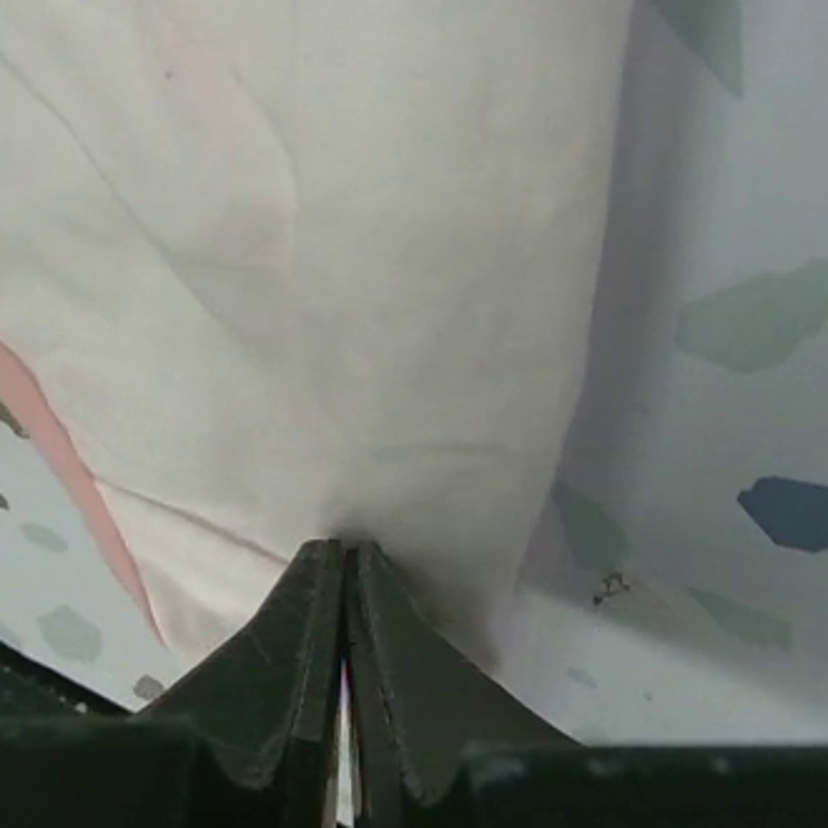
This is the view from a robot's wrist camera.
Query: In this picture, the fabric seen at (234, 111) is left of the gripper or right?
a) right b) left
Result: b) left
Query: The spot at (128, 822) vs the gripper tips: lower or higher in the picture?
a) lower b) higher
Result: a) lower
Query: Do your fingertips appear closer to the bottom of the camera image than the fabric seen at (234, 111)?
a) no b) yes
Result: b) yes
